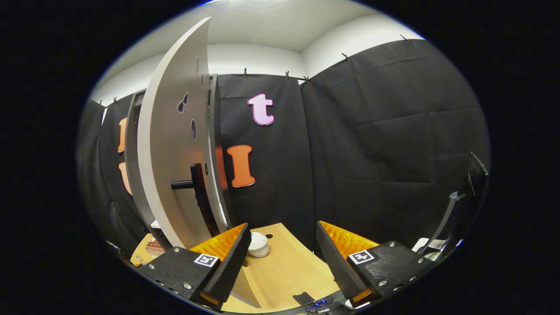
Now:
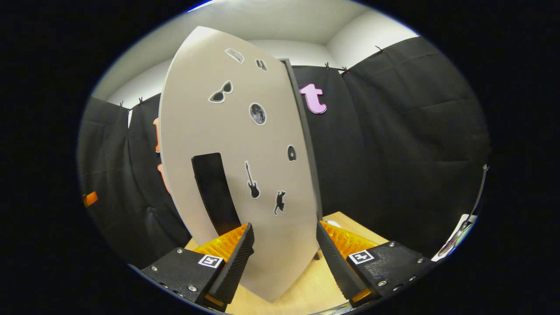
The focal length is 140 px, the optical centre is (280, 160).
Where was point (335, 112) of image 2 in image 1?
[283, 124]
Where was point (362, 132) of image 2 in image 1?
[311, 146]
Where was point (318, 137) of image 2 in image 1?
[260, 149]
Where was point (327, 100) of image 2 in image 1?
[276, 112]
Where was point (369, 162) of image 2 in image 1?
[315, 176]
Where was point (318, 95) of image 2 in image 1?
[267, 106]
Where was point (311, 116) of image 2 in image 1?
[255, 128]
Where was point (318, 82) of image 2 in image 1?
[271, 92]
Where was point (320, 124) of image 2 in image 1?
[264, 137]
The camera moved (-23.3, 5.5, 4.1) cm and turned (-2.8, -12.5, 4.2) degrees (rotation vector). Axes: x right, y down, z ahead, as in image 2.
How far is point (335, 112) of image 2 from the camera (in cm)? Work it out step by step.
In image 1: (283, 124)
Lens distortion: too large to triangulate
Depth by eye ≈ 108.2 cm
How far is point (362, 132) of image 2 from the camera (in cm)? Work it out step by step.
In image 1: (311, 146)
Lens distortion: too large to triangulate
Depth by eye ≈ 111.2 cm
